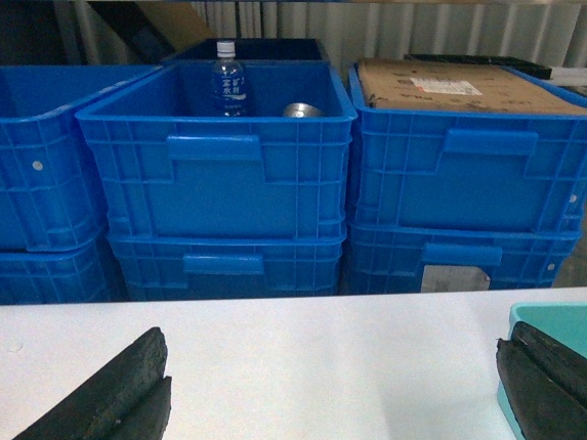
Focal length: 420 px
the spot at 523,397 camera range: 9.1 cm.
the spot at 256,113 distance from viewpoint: 84.9 cm.
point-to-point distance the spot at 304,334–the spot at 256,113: 52.9 cm.
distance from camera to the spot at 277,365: 41.5 cm.
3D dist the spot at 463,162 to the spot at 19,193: 51.6 cm.
